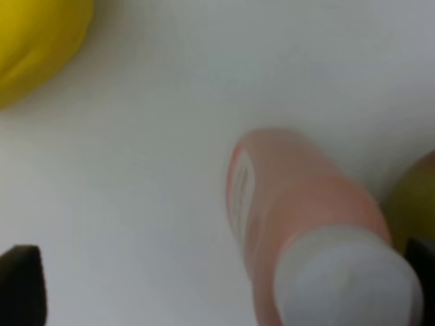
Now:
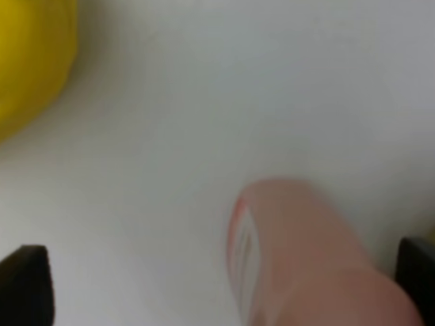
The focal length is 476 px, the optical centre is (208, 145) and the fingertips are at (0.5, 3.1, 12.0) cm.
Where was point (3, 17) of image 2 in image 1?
out of view
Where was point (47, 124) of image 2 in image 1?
[63, 82]
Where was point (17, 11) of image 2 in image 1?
out of view
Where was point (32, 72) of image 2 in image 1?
[58, 26]
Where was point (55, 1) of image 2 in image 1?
out of view
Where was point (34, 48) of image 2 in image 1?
[61, 5]
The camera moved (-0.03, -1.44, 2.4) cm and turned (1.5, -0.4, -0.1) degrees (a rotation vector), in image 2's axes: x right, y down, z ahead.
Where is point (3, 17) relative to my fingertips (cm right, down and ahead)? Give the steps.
Same point in image 1: out of view, so can't triangulate
Estimated depth ≈ 10.8 cm
Right of the camera = (x - centre x) × depth / focal length = (3 - 208) × 10.8 / 476 = -4.7 cm
Down from the camera = (y - centre y) × depth / focal length = (17 - 145) × 10.8 / 476 = -2.9 cm
From the fingertips = (right, down, depth) - fingertips = (-4.7, -2.9, 10.8) - (0.5, 3.1, 12.0) = (-5.2, -6.0, -1.2) cm
Would closing now pinch that exact spot? no
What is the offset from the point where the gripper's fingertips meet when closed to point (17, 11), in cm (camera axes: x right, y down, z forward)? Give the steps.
Same point in image 1: out of view, so can't triangulate
Estimated depth ≈ 10.9 cm
Right of the camera = (x - centre x) × depth / focal length = (17 - 208) × 10.9 / 476 = -4.4 cm
Down from the camera = (y - centre y) × depth / focal length = (11 - 145) × 10.9 / 476 = -3.1 cm
From the fingertips = (right, down, depth) - fingertips = (-4.4, -3.1, 10.9) - (0.5, 3.1, 12.0) = (-4.9, -6.2, -1.1) cm
Would closing now pinch that exact spot? no
